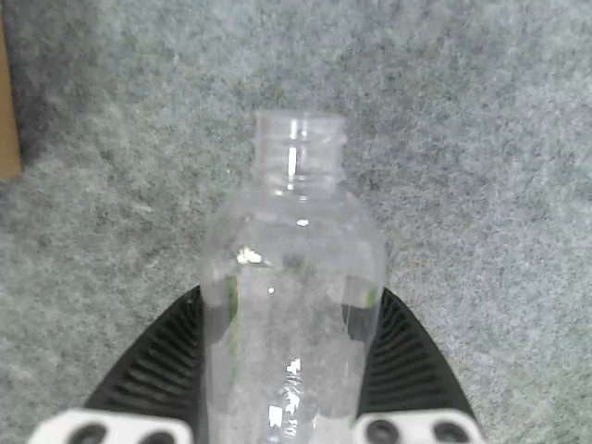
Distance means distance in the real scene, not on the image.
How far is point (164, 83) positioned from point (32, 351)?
0.359 feet

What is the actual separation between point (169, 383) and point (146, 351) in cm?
1.1

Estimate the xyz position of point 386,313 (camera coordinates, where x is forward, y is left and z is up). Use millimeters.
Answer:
(117, -23, -25)

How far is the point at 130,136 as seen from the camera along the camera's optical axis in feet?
0.477

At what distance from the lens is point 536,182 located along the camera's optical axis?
176mm

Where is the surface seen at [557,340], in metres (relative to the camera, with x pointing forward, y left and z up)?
(0.195, -0.118, -0.055)

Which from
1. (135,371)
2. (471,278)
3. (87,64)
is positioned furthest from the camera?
(471,278)

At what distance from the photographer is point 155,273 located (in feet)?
0.514

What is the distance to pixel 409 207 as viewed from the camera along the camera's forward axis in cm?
16.9

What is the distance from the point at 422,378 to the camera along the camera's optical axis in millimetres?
91

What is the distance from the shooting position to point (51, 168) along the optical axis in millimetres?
143

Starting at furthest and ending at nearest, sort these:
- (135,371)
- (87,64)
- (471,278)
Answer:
(471,278) → (87,64) → (135,371)

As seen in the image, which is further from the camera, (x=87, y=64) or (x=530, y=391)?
(x=530, y=391)

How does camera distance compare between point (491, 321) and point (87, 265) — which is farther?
point (491, 321)

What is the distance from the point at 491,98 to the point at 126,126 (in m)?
0.137

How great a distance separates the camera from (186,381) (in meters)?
0.092

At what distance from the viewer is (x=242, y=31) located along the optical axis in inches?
5.70

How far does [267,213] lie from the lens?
0.138 metres

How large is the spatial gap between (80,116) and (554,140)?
18.2cm

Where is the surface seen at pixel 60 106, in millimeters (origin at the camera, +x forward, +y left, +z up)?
(140, 82, 39)

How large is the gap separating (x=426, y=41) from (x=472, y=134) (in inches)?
1.59

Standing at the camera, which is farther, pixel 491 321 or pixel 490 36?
pixel 491 321

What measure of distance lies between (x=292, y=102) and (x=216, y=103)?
0.027 m
